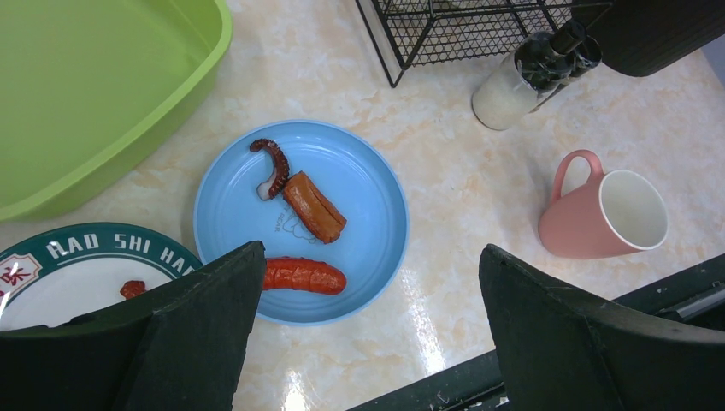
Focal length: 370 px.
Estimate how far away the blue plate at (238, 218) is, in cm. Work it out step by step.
Physical span ≈ 19.8 cm
Edge pixels: (228, 147), (380, 294)
Apparent span = √((380 − 228)² + (294 − 147)²) = 211 px
Depth = focal length × physical span ÷ apparent span = 370 × 19.8 ÷ 211 = 34.7 cm
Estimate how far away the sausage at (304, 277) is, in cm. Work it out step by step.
Physical span ≈ 2.7 cm
Edge pixels: (304, 290), (306, 259)
Apparent span = √((306 − 304)² + (290 − 259)²) = 31 px
Depth = focal length × physical span ÷ apparent span = 370 × 2.7 ÷ 31 = 32.2 cm
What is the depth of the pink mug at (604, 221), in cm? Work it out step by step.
Physical span ≈ 9.3 cm
Edge pixels: (592, 257), (623, 169)
Apparent span = √((623 − 592)² + (257 − 169)²) = 93 px
Depth = focal length × physical span ÷ apparent span = 370 × 9.3 ÷ 93 = 37.0 cm
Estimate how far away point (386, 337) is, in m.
0.357
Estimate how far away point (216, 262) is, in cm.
11.9
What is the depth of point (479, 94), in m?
0.455
